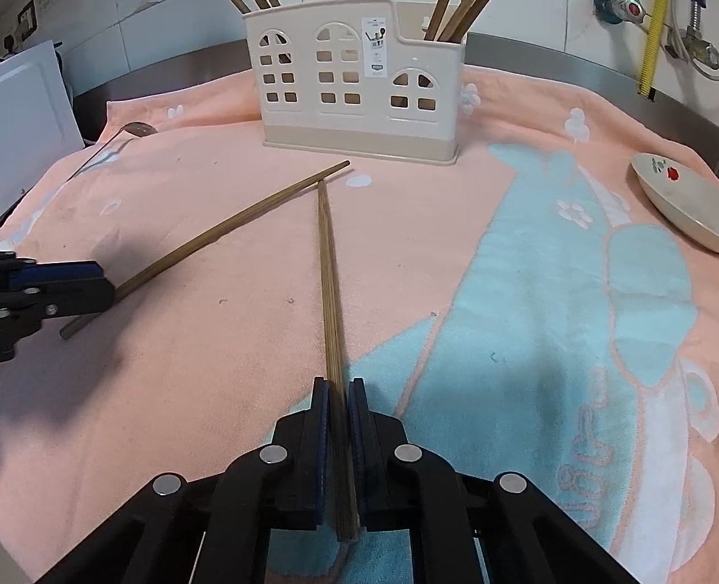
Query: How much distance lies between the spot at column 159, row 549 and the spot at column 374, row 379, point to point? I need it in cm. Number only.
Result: 10.3
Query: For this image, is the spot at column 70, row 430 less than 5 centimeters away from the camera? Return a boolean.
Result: False
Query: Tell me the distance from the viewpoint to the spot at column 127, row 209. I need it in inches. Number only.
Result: 9.7
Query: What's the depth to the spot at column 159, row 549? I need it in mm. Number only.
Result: 39
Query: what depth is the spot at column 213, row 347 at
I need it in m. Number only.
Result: 0.144
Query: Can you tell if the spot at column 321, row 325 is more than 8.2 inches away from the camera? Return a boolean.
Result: False
